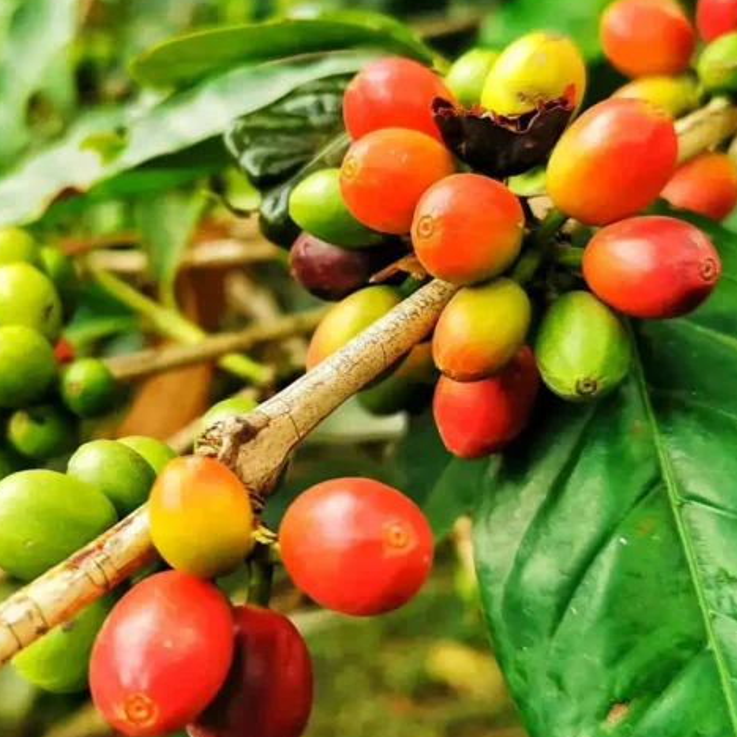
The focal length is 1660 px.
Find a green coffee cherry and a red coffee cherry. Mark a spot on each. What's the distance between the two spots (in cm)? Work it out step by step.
Green coffee cherry: pixel (40, 520), depth: about 15.9 cm
Red coffee cherry: pixel (161, 655), depth: about 14.7 cm
Gap across the image: about 1.7 cm
Depth gap = 15.9 - 14.7 = 1.2 cm
Distance = sqrt(gap across the image^2 + depth gap^2) = sqrt(1.7^2 + 1.2^2) = 2.1 cm
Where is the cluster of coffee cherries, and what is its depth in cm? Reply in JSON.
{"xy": [499, 229], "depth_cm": 16.2}
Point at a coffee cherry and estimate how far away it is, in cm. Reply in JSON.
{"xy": [259, 695], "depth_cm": 15.9}
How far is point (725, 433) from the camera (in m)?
0.180
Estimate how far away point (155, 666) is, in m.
0.147
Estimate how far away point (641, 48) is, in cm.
21.1
